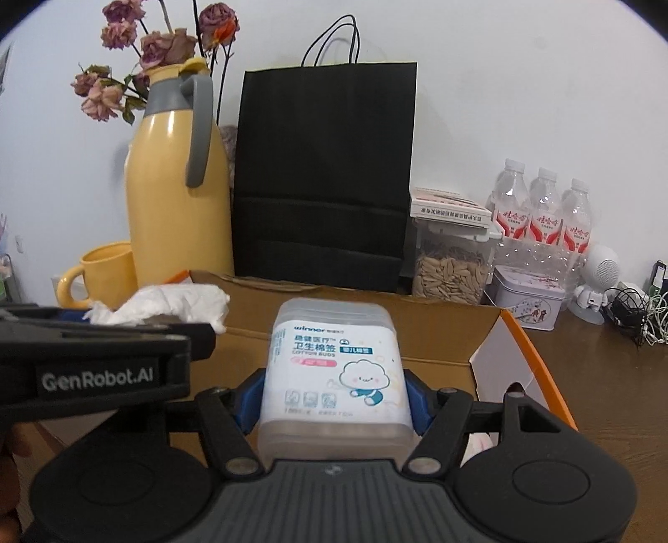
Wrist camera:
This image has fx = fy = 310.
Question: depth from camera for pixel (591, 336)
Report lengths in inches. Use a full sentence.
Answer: The z-distance from the camera to pixel (591, 336) is 14.1 inches.

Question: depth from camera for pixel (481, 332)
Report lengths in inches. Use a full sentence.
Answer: The z-distance from the camera to pixel (481, 332) is 10.8 inches.

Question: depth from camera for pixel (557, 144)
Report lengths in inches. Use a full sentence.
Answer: The z-distance from the camera to pixel (557, 144) is 14.4 inches.

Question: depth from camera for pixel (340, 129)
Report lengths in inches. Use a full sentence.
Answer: The z-distance from the camera to pixel (340, 129) is 14.0 inches.

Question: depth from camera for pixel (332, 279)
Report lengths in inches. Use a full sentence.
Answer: The z-distance from the camera to pixel (332, 279) is 17.1 inches.

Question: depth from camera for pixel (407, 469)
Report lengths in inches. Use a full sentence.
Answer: The z-distance from the camera to pixel (407, 469) is 2.2 inches.

